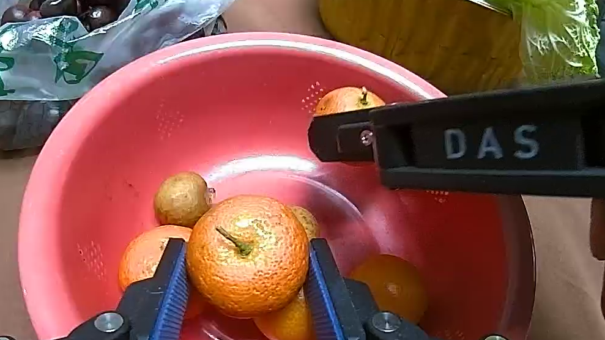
Measured against the orange fruit @ (249,244), the yellow bowl @ (378,3) falls to the right in the image.
the yellow bowl @ (378,3) is the destination; in depth from the camera, the orange fruit @ (249,244) goes farther
The yellow bowl @ (378,3) is the target; the vertical direction the orange fruit @ (249,244) needs to travel in the image is up.
